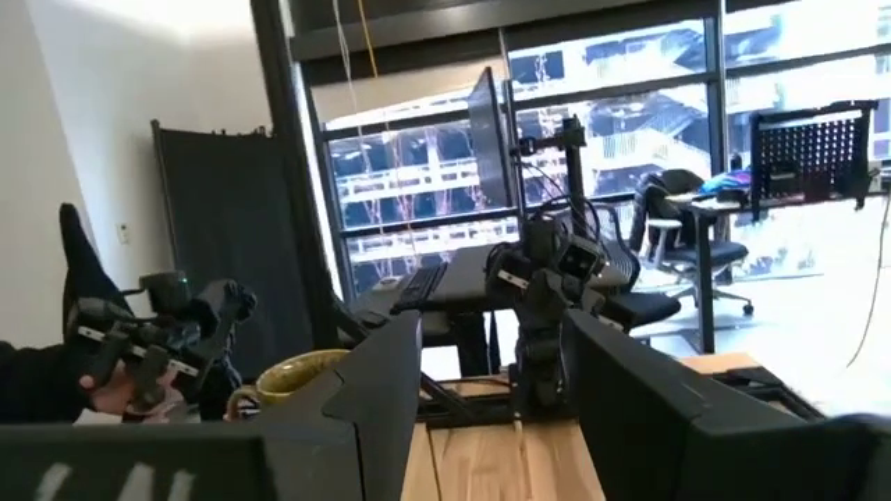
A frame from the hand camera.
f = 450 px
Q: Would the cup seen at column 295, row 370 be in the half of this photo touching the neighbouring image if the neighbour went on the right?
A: no
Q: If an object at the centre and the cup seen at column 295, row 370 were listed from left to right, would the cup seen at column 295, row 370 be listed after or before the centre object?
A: before
